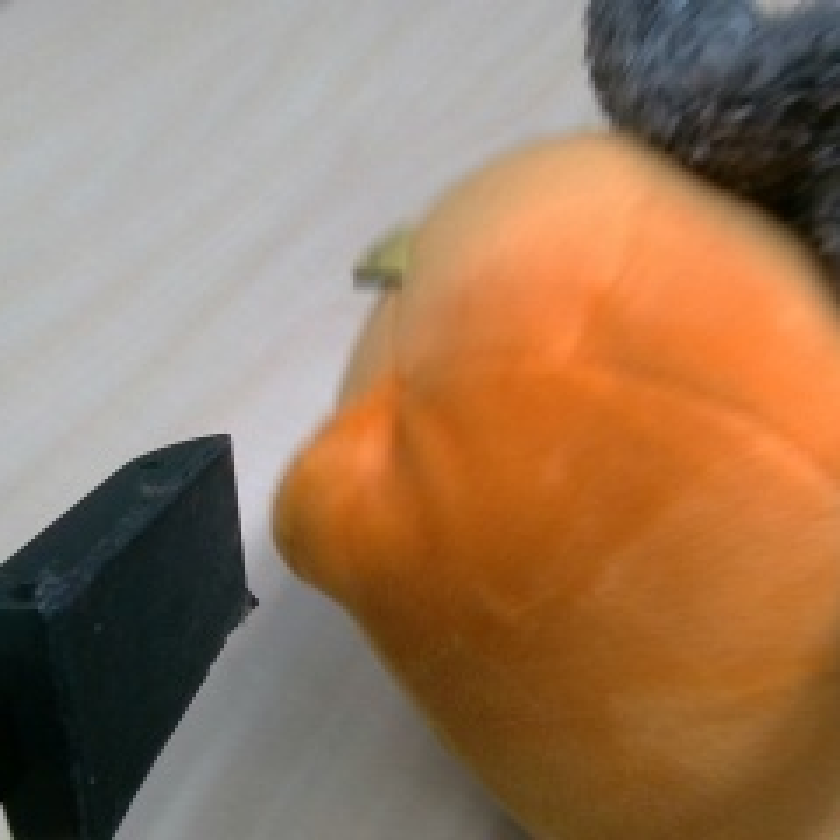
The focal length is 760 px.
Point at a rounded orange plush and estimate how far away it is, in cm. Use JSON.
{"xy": [593, 484], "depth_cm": 9.7}
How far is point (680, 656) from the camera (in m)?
0.100
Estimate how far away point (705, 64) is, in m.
0.114
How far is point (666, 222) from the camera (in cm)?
10.6
